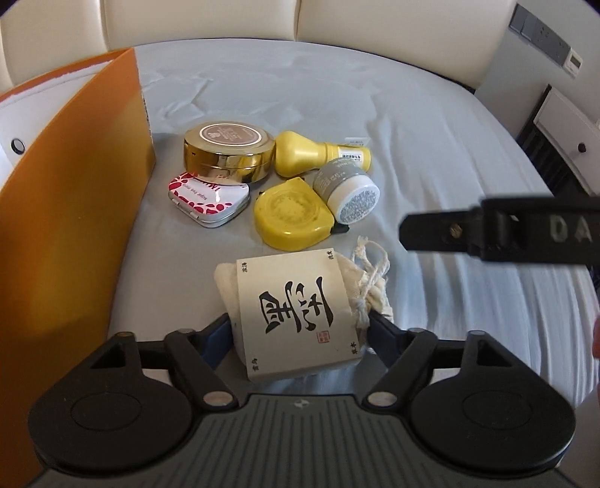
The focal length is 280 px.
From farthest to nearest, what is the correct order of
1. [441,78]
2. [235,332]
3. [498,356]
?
[441,78]
[235,332]
[498,356]

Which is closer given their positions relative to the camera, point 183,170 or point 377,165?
point 183,170

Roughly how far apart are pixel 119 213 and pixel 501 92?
904 millimetres

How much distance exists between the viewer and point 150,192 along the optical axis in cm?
20.4

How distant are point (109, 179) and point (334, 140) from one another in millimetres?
205

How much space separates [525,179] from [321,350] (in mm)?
391

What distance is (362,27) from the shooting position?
427 mm

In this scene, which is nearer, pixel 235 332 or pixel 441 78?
pixel 235 332

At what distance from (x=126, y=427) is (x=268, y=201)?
0.539 ft

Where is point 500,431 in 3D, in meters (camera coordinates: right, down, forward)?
(0.044, 0.040, 0.041)

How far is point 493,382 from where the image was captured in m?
0.057

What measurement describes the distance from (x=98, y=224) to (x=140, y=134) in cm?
9.1

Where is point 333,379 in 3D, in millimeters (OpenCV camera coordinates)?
(17, 69, 141)

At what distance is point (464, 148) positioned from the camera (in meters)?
0.301

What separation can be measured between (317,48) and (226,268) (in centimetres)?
50.7

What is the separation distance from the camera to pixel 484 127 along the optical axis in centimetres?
36.4

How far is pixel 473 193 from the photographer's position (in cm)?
25.0

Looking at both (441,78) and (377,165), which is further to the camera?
(441,78)

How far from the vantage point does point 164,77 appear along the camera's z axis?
13.05 inches

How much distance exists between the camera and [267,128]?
263mm

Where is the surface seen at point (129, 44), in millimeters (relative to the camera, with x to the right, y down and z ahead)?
(-401, -481, 423)

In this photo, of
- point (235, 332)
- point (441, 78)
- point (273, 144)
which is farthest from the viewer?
point (441, 78)

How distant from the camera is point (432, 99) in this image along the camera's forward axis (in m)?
0.382
